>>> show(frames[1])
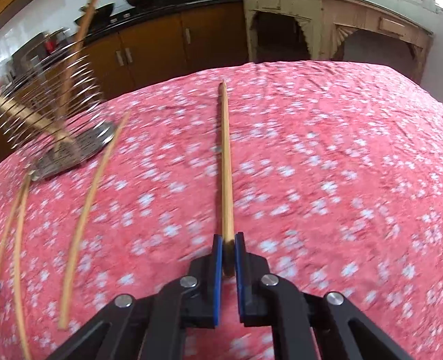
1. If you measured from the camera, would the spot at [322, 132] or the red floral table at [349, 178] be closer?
the red floral table at [349, 178]
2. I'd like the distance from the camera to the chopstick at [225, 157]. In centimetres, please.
17.1 cm
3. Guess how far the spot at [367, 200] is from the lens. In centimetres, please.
13.2 cm
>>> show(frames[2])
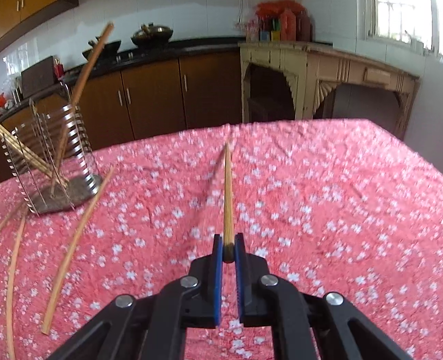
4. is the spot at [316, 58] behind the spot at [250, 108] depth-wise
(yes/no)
no
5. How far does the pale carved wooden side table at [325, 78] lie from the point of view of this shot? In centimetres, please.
60.4 cm
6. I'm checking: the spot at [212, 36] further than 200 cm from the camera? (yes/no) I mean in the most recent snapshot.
no
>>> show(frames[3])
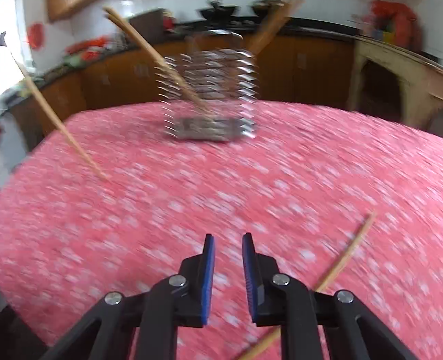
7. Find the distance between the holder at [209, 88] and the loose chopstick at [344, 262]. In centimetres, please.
27.7 cm
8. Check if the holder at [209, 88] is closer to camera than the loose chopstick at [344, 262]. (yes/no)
no
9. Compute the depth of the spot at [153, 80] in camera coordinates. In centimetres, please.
142.1 cm
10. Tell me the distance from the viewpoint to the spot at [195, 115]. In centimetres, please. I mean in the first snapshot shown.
23.1 cm
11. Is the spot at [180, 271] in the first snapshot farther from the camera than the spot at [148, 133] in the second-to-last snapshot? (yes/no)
no
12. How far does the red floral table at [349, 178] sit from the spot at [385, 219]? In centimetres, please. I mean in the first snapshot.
4.5 cm
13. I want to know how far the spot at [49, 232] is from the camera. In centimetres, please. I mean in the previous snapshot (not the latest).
20.0 cm
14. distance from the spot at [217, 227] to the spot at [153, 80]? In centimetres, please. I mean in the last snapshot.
154.7 cm
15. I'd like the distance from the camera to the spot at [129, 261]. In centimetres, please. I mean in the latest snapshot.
17.7 cm
